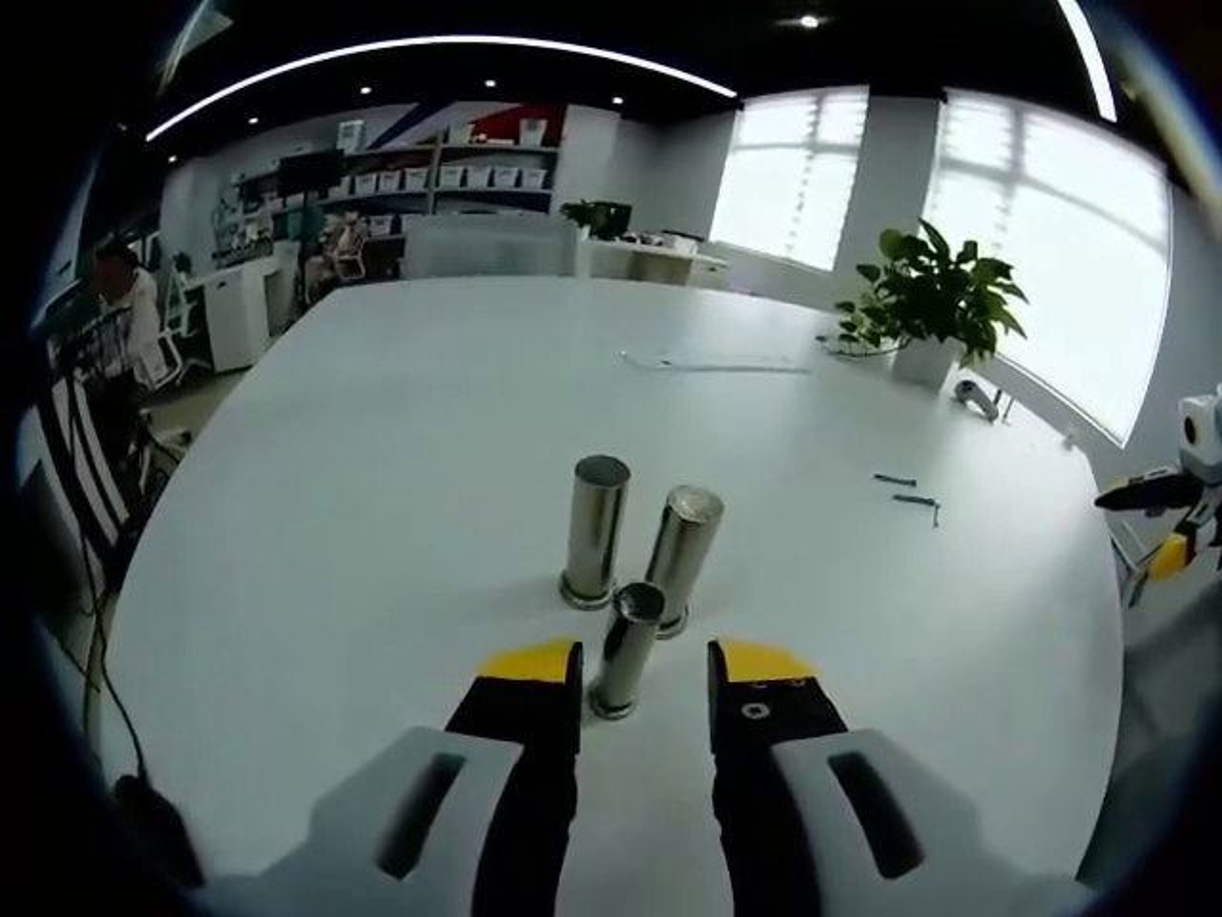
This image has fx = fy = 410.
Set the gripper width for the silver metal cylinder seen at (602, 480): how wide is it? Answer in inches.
~0.7 inches.
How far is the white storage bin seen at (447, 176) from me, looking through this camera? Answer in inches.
~130.7 inches.
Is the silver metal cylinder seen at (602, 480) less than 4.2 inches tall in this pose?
Yes.
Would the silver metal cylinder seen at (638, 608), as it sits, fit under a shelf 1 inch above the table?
No.
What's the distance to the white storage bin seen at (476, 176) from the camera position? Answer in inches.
~136.7 inches.
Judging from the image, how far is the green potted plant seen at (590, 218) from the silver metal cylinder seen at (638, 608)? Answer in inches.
~131.8 inches.
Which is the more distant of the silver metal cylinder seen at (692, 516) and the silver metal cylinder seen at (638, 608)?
The silver metal cylinder seen at (692, 516).
